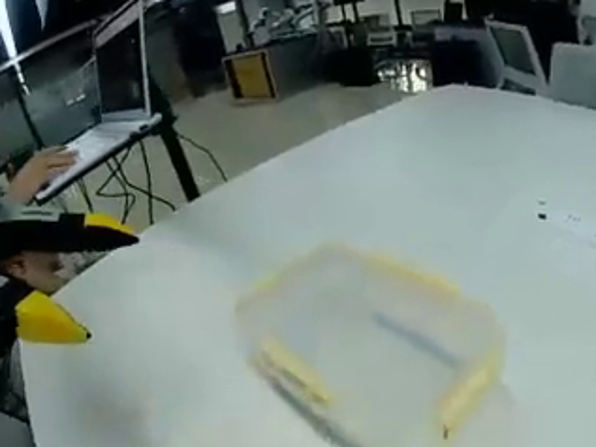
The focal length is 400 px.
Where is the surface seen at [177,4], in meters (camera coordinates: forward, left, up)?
(5.104, 1.780, 3.361)

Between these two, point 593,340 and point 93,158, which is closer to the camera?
point 593,340

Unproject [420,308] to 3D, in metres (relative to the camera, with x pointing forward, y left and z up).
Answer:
(0.335, -0.109, -0.074)

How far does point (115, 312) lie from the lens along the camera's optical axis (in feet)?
1.460

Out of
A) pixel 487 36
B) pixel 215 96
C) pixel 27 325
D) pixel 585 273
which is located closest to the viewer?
pixel 27 325

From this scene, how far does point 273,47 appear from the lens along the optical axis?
4.487 metres

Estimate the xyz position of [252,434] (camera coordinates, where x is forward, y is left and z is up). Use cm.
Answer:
(26.2, 3.5, -15.5)

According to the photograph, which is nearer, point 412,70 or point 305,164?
point 305,164

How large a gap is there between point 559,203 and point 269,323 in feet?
1.280

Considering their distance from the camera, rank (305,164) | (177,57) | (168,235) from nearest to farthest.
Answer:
(168,235)
(305,164)
(177,57)

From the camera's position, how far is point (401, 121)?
81.4 cm

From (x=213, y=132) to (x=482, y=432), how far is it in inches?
163.61

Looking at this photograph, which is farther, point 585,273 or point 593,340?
point 585,273

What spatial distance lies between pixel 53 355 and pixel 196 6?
605.7cm

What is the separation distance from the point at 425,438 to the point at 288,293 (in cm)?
20.7

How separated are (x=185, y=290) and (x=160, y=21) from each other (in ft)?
19.524

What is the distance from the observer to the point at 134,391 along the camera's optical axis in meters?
0.325

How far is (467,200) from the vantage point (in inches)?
18.94

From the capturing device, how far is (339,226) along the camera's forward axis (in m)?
0.488

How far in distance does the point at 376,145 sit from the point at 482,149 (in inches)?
7.46

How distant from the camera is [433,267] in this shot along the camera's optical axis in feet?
1.247

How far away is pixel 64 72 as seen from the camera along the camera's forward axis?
15.609ft

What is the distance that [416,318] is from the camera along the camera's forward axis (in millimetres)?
326
